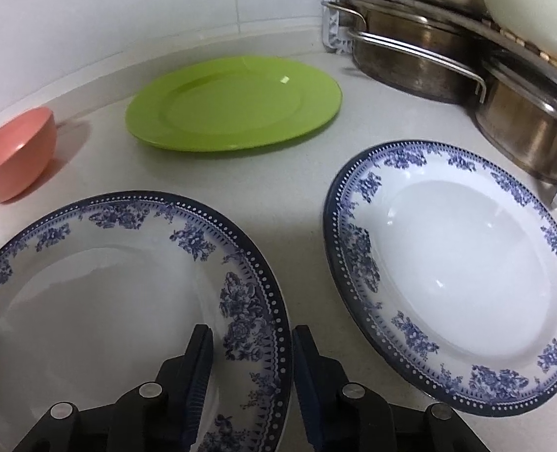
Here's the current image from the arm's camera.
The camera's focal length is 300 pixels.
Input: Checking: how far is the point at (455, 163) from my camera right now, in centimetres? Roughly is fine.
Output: 23 cm
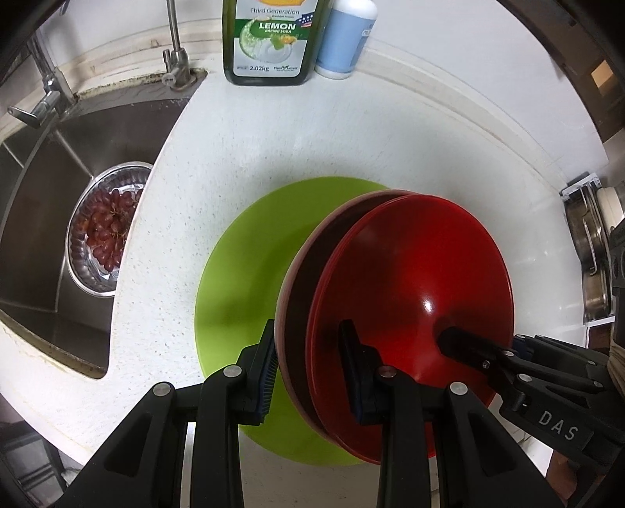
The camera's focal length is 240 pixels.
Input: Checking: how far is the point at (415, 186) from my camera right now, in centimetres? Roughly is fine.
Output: 23 cm
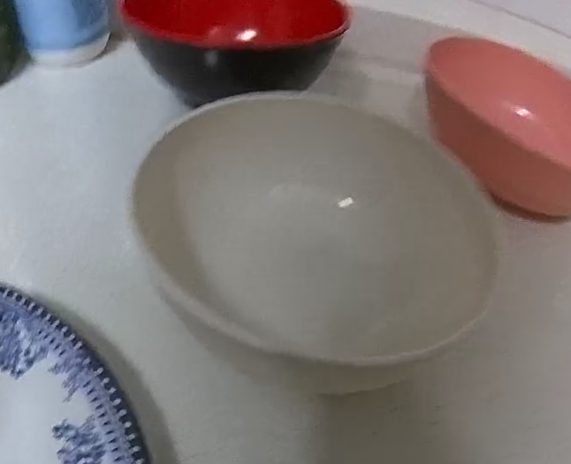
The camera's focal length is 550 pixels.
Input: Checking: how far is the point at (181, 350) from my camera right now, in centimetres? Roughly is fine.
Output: 19 cm
